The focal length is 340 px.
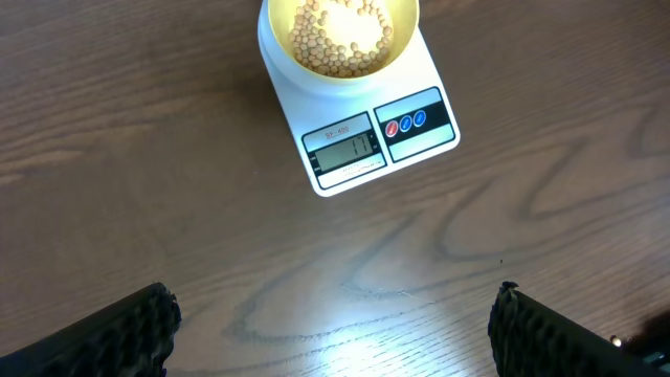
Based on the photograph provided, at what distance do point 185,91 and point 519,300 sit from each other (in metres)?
0.343

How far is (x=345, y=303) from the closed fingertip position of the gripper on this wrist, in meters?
0.243

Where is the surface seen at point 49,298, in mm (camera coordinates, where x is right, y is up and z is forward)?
(-270, -103, 316)

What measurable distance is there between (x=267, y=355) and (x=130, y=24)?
355mm

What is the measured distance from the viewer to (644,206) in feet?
1.133

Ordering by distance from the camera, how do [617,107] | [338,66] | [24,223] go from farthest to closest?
[617,107], [24,223], [338,66]

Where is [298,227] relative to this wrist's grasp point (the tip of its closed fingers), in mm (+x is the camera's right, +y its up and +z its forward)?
(-37, -4, 236)

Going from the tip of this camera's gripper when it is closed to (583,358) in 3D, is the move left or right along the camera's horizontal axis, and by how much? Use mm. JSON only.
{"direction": "right", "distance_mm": 49}

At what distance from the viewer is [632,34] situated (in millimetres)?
362

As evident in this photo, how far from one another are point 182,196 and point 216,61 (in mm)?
139

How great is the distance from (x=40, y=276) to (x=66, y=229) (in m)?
0.049

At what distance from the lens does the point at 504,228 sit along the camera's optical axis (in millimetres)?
338

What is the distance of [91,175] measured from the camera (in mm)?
327

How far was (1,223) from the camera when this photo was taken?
32.0 cm

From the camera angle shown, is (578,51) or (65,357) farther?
(578,51)

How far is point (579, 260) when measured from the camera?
0.338 m

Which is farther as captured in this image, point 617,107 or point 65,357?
point 617,107

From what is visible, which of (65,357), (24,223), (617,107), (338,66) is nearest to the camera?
(65,357)

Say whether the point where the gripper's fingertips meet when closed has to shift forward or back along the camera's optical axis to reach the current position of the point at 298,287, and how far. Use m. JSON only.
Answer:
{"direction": "forward", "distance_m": 0.231}

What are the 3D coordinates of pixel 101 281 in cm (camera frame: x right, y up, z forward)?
(-22.4, -8.7, 31.9)

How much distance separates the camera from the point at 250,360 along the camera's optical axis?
318 mm

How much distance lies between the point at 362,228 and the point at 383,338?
0.350ft

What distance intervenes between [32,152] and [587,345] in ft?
1.435

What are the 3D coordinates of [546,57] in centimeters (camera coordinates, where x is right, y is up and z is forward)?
(22.1, 14.0, 35.6)

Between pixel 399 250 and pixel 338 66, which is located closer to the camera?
pixel 338 66

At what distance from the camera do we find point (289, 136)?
33.8 cm

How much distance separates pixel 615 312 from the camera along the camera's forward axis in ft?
1.097
